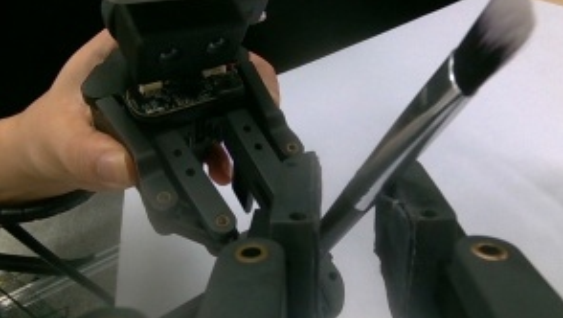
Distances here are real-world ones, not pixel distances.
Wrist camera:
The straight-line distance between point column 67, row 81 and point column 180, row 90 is 0.06 m.
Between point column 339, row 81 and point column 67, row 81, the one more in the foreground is point column 67, row 81.
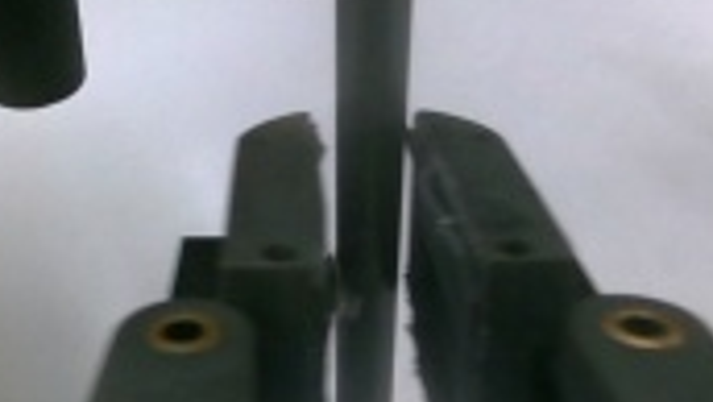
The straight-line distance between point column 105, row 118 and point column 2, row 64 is 0.18 m.
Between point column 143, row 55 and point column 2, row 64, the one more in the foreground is point column 2, row 64.
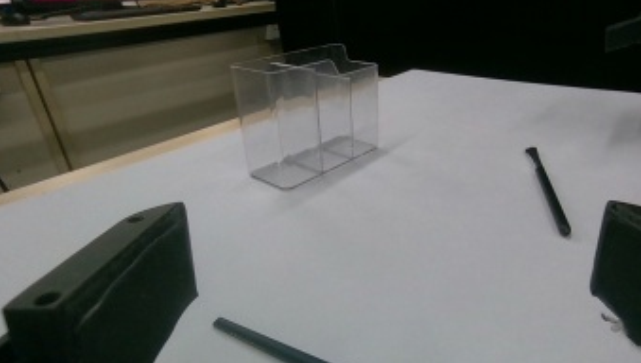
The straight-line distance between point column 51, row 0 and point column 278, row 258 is 1.68 m.
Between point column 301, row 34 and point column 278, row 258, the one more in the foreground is point column 278, row 258.
